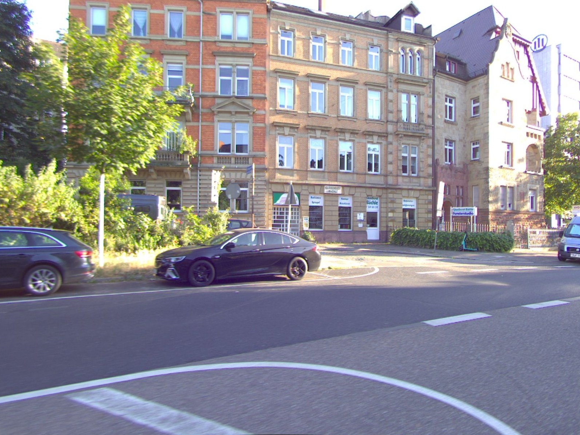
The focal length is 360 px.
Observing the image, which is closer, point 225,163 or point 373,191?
point 225,163

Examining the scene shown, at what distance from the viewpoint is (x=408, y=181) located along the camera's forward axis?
27.8m

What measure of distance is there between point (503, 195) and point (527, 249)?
875 cm

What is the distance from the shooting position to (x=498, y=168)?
30.1m

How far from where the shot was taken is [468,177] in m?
30.3

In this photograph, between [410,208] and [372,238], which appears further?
[410,208]

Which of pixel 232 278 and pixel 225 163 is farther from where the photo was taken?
pixel 225 163

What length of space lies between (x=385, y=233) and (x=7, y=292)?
2331 cm

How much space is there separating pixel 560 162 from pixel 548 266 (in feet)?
101

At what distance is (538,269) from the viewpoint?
1374 centimetres

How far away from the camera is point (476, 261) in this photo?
16.6 meters

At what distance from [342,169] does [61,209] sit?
60.3ft

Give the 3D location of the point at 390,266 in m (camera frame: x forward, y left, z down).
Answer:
(13.62, -3.83, 1.80)

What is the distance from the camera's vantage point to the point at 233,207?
24.3 metres

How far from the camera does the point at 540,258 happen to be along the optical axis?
1904cm

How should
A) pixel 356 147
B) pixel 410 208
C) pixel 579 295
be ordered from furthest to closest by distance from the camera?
pixel 410 208, pixel 356 147, pixel 579 295

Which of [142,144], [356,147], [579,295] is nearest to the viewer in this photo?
[579,295]

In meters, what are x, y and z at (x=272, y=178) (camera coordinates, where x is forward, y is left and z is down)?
(24.24, 1.18, -2.54)

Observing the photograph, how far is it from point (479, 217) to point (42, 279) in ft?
99.1

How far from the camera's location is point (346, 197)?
26560 millimetres

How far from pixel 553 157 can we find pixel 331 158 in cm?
2881

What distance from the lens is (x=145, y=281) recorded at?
961 cm

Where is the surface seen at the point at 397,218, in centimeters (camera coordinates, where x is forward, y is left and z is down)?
(2739, -819, 7)
